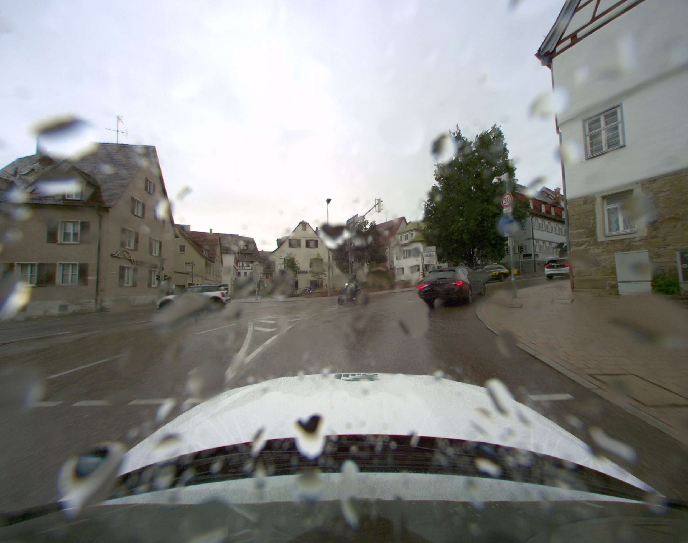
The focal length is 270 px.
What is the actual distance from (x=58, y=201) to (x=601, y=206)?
33.4 metres

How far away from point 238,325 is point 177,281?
29.6m

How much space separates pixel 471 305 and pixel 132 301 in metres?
27.4

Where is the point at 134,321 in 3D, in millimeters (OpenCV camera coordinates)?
(-8628, 2023, 11383)

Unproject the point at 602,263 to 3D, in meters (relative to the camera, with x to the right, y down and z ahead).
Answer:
(9.62, -0.31, 9.65)

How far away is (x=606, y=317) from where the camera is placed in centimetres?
621

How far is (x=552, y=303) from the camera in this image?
849 centimetres

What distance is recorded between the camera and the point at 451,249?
30827mm

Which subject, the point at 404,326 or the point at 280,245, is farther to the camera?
the point at 280,245

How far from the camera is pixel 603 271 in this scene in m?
9.60

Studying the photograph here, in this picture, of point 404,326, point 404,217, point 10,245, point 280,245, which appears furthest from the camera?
point 404,217

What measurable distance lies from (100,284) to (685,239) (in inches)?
1255

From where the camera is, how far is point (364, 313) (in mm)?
9929

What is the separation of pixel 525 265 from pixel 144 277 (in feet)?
140

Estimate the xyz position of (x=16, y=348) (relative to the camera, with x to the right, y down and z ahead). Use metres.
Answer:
(-7.75, 1.81, 6.65)

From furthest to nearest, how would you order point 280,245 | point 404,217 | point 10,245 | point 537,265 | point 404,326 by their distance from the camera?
point 404,217 → point 280,245 → point 537,265 → point 10,245 → point 404,326

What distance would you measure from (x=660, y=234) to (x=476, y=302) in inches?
236

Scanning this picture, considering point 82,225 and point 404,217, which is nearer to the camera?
point 82,225

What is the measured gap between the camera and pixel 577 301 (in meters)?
8.48

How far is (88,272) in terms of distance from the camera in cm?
2101

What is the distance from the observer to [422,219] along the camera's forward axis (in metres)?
34.4

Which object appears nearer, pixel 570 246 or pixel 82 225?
pixel 570 246

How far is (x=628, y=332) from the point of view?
16.5 feet
